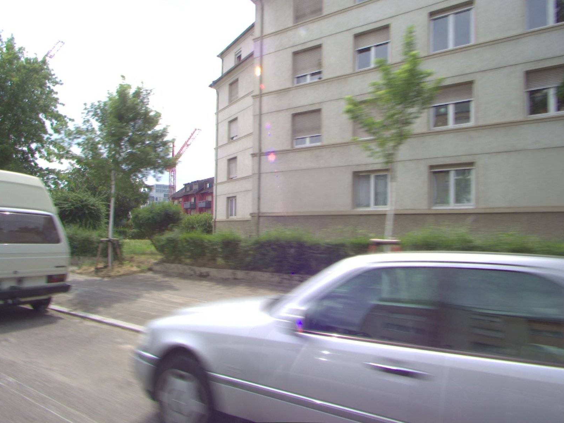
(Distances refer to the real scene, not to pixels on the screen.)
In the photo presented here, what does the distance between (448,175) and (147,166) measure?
37.3 ft

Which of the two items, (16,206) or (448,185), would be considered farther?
(448,185)

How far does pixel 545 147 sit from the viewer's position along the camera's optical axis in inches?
471

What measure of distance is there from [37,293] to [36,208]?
4.86ft

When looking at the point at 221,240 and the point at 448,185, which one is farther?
the point at 448,185

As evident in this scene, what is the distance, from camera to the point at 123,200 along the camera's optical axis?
115ft

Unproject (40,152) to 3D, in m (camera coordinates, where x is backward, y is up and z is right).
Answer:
(-19.28, 3.15, -13.45)

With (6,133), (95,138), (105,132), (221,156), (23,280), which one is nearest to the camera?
(23,280)

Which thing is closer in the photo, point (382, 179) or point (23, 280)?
point (23, 280)

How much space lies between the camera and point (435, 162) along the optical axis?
13.7 meters

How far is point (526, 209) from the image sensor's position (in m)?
12.1

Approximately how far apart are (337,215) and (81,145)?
33.8 feet

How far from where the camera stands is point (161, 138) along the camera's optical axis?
11937 mm

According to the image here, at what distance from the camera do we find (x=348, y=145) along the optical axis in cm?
1564

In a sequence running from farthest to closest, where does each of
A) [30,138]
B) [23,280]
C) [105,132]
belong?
[30,138], [105,132], [23,280]

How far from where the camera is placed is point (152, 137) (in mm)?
11762

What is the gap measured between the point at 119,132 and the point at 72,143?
1.89 meters

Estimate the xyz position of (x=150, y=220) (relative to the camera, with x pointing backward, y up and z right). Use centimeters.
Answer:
(-1489, -37, -567)

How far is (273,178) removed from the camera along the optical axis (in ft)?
57.9

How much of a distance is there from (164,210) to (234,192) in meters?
12.2

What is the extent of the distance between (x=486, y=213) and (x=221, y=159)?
21.3m

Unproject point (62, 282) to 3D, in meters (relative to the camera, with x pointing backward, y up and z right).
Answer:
(-6.32, -1.25, -4.04)

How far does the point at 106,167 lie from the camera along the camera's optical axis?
1144cm
